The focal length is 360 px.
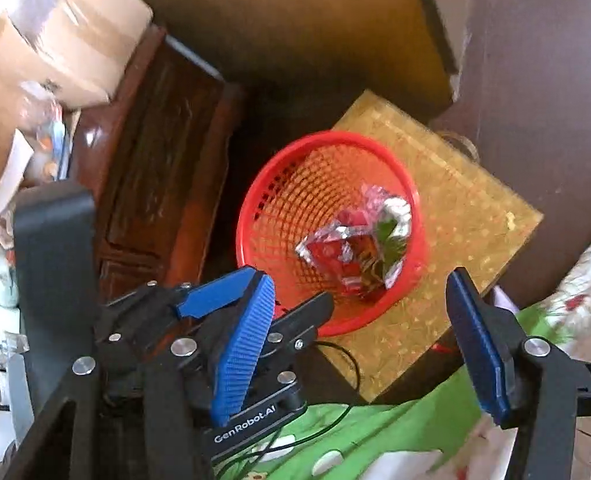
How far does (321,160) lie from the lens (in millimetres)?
419

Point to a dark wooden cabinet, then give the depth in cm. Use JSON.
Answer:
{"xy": [156, 162], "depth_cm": 57.0}

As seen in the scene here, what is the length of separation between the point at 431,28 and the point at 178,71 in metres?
0.432

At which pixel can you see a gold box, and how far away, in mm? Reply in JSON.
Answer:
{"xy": [470, 208], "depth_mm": 440}

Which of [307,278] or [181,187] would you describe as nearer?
[307,278]

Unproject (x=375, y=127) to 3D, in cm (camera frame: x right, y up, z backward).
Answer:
(12.6, 17.9, -54.0)

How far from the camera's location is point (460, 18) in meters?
0.515

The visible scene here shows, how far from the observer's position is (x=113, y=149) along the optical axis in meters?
0.498

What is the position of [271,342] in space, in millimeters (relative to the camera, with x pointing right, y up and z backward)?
(-11, -46, -155)

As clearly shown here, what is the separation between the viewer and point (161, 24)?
585 mm

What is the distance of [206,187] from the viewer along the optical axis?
2.195 feet

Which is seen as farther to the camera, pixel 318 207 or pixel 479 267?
pixel 318 207

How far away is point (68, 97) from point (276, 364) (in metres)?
0.654

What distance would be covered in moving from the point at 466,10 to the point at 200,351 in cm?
79.3

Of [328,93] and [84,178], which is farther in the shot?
[328,93]

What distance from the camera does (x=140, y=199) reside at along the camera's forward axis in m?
0.560

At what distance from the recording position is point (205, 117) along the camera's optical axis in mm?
632

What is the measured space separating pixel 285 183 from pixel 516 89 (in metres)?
0.510

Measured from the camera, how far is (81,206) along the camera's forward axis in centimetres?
9.4

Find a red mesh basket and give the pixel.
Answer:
(278, 208)
